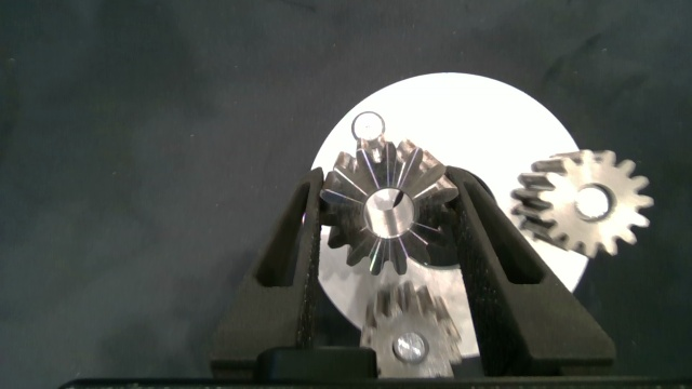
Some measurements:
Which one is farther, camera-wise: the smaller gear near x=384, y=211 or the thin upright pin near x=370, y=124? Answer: thin upright pin
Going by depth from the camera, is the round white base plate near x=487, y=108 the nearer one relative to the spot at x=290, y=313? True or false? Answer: false
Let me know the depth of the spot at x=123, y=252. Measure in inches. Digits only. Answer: 8
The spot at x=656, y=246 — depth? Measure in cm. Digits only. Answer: 17
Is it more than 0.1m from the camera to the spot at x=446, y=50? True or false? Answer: true
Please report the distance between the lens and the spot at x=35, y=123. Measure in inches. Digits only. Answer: 8
